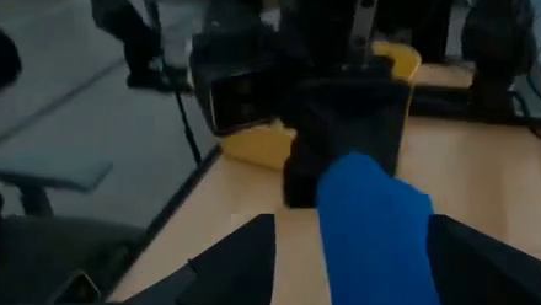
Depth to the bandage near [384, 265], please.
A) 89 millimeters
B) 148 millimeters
B
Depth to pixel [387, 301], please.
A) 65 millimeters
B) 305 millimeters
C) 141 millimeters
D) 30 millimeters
C
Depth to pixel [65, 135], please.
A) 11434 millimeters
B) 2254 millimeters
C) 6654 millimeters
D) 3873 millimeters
B
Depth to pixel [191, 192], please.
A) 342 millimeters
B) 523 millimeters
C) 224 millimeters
B
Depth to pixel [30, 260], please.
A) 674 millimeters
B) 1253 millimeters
A
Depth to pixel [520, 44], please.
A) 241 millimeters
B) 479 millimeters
B
